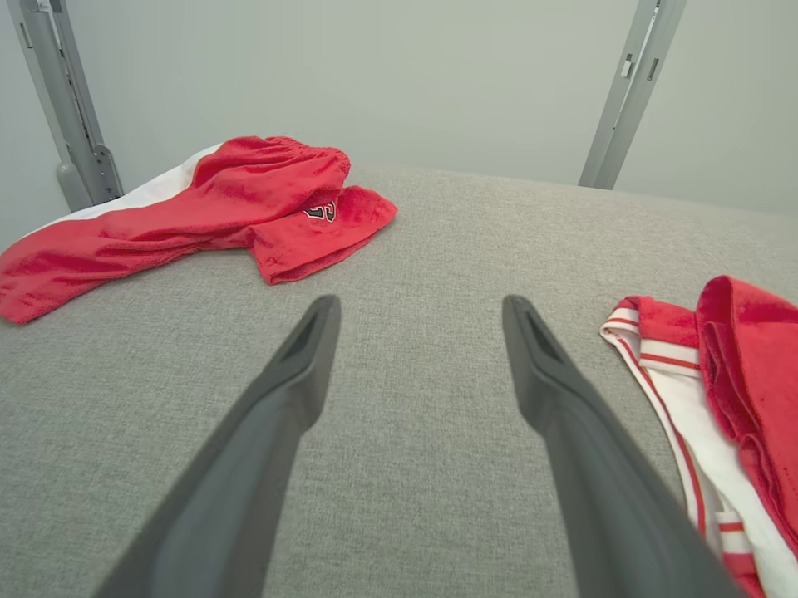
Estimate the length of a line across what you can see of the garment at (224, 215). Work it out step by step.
True span ≈ 28.6 cm
Opposite edges: (6, 249), (374, 192)
Apparent span = √((374 − 6)² + (249 − 192)²) = 372 px
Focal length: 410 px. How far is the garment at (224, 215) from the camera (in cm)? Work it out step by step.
Distance = focal length × true span ÷ apparent span = 410 × 28.6 ÷ 372 = 31.5 cm
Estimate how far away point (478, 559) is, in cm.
17.2
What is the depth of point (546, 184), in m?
0.49
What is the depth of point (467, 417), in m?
0.21
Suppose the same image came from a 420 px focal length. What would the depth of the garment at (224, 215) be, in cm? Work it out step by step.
Distance = focal length × true span ÷ apparent span = 420 × 28.6 ÷ 372 = 32.3 cm
